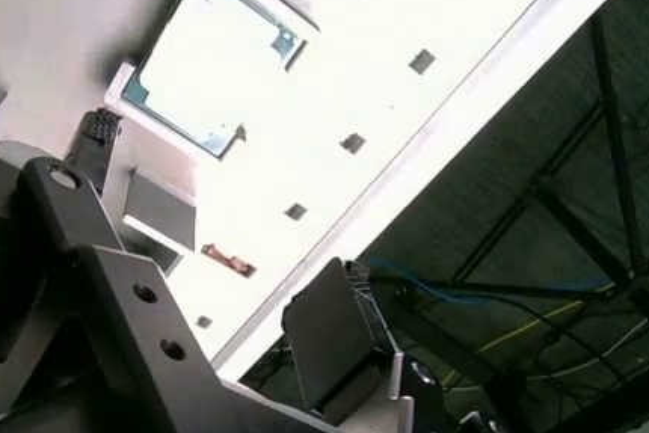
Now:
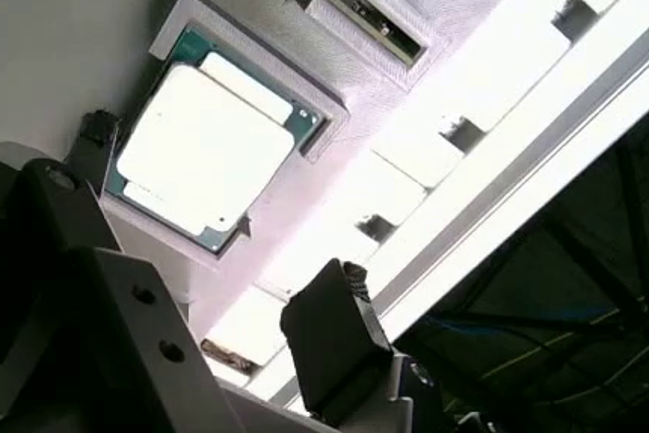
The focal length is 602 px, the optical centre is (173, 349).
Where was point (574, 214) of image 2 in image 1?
[569, 188]
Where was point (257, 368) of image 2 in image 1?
[254, 271]
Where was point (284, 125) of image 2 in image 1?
[272, 45]
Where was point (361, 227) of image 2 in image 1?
[340, 143]
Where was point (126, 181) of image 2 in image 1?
[147, 93]
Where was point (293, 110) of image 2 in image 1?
[279, 33]
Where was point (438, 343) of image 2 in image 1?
[436, 314]
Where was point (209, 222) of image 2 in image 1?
[212, 128]
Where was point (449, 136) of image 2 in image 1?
[412, 63]
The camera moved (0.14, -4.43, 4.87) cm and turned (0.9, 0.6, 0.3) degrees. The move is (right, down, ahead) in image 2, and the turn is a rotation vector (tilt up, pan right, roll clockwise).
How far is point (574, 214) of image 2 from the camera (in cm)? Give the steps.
Same point in image 1: (569, 188)
Lens distortion: too large to triangulate
Depth ≈ 107.9 cm
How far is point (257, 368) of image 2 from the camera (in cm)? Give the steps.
Same point in image 1: (254, 271)
Lens distortion: small
Without the rotation = (254, 271) rotated by (-0.9, -0.6, -0.3) degrees = (247, 280)
Shift in y = 280 − 368 = -88 px
Pixels from centre = 280 − 349 = -69 px
Depth = (focal length × move down − pixels from centre × move ahead) ÷ shift = (602 × (-4.43) − (-69) × 4.87) ÷ (-88) = (-2666.86 − (-336.03)) ÷ (-88) = -2330.83 ÷ (-88) = 26.5 cm
